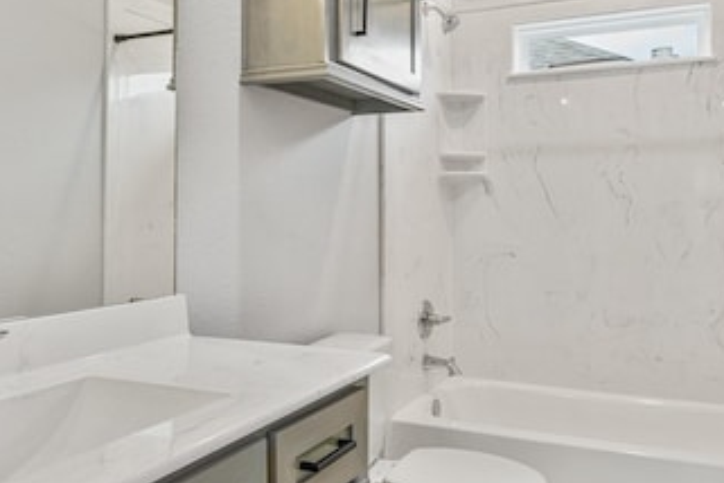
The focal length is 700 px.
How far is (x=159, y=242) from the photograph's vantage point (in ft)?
5.38

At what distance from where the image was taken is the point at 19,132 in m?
1.35

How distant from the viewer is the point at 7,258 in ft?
4.34

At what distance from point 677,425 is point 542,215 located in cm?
103

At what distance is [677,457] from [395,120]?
1.54m

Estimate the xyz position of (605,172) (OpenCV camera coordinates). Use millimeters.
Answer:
(1071, -304, 3017)

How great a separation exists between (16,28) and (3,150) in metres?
0.23

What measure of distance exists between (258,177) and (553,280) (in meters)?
1.77

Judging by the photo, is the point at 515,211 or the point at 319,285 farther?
the point at 515,211

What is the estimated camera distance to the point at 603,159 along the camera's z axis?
3.02 meters

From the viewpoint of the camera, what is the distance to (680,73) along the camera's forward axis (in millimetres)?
2867

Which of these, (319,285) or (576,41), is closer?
(319,285)

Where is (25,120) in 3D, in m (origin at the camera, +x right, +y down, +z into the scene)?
(-0.64, -0.23, 1.36)

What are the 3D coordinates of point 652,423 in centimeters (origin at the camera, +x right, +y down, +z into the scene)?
(119, 74, 284)

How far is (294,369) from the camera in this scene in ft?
4.32

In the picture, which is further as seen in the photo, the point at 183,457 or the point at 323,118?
the point at 323,118

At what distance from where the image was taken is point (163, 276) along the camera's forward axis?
165 cm

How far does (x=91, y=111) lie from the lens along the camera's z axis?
149cm

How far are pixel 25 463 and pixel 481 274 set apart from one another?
7.89ft

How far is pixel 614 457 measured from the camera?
2371 millimetres

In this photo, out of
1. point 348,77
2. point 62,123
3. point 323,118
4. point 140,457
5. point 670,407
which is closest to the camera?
point 140,457

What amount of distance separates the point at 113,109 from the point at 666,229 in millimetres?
2300

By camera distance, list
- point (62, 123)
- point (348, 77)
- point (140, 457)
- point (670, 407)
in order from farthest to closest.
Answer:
point (670, 407) → point (348, 77) → point (62, 123) → point (140, 457)
